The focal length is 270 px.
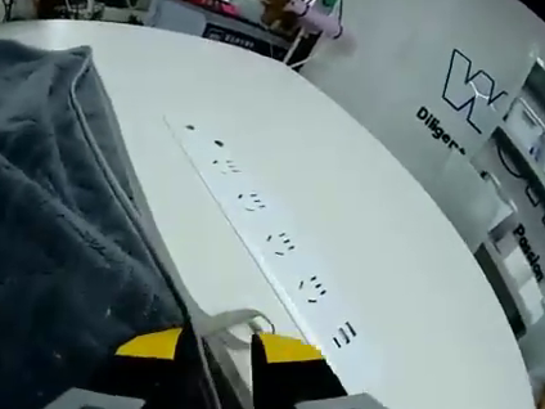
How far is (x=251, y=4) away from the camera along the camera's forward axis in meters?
2.001

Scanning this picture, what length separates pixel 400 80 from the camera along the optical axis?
6.399 ft

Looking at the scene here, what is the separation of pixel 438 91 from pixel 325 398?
7.989 ft

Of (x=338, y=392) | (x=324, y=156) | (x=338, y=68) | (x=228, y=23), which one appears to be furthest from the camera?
(x=338, y=68)

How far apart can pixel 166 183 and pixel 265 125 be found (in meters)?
0.207

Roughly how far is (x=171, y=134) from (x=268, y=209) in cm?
11.6

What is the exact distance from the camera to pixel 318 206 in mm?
281

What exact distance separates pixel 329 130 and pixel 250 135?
24.8cm

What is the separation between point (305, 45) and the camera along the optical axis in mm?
2235

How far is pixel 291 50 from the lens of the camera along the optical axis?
203.0cm

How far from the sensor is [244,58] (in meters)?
0.646

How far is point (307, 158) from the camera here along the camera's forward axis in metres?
0.353

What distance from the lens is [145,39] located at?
42.9 centimetres

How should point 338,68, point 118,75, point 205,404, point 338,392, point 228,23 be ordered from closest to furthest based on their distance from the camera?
point 338,392
point 205,404
point 118,75
point 228,23
point 338,68

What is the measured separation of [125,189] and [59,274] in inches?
3.23

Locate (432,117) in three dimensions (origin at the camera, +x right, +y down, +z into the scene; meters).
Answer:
(1.380, -0.701, 1.902)

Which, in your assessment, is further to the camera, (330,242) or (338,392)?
(330,242)

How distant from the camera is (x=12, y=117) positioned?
106mm

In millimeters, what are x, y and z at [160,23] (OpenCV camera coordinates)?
(-971, -1721, 1958)

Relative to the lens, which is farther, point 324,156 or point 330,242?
point 324,156

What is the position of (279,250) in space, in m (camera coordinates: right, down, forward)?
(0.006, 0.035, 0.206)

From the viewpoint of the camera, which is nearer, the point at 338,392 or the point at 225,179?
the point at 338,392

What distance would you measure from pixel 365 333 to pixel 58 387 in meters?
0.205
